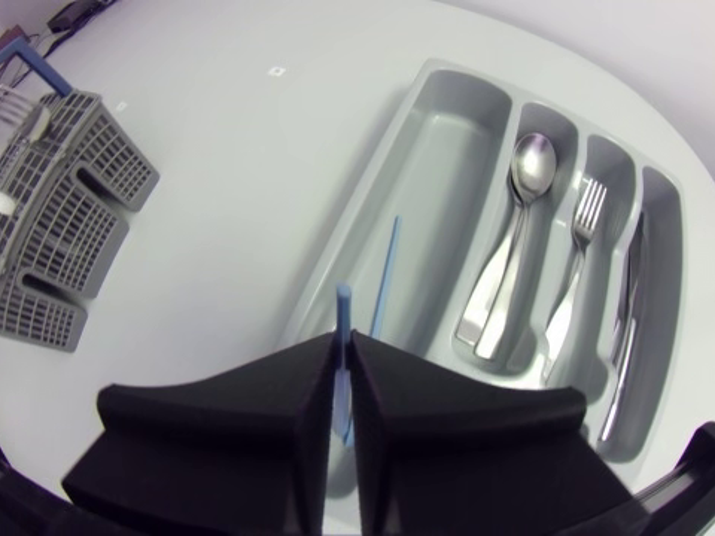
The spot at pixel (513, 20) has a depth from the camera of 37.4 cm.
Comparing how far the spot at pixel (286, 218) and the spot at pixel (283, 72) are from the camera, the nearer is the spot at pixel (286, 218).
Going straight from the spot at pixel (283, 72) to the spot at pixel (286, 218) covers 19.6 cm.
